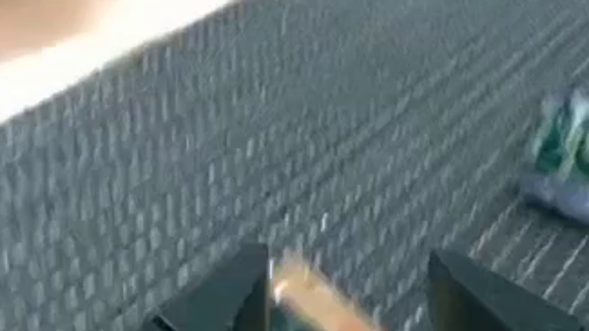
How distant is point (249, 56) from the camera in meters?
0.215

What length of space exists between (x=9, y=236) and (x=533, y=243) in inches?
5.66

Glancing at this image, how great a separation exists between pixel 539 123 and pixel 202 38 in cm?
12.5

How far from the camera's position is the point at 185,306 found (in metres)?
0.078

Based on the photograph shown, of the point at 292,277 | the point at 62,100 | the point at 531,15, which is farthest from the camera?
the point at 531,15

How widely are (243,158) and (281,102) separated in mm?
29

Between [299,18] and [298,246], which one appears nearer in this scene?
[298,246]

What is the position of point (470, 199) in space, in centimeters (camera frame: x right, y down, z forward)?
(5.3, 1.0, 17.5)

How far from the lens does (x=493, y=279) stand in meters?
0.086

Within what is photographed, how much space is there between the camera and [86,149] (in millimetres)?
178

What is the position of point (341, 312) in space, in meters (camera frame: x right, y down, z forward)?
(0.012, 0.036, 0.143)

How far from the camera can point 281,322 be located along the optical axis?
138 millimetres

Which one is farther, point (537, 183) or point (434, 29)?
point (434, 29)

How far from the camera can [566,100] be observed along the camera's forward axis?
0.211 metres

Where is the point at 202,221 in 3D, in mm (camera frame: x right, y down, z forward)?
(-25, 15, 162)

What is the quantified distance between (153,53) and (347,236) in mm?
102

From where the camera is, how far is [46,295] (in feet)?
0.476

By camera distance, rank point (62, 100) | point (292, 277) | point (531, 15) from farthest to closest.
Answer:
point (531, 15)
point (62, 100)
point (292, 277)

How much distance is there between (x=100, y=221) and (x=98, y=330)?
0.032 m

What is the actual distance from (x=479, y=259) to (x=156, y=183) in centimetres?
9.3

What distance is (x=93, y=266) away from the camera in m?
0.151

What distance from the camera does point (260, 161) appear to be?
179 millimetres
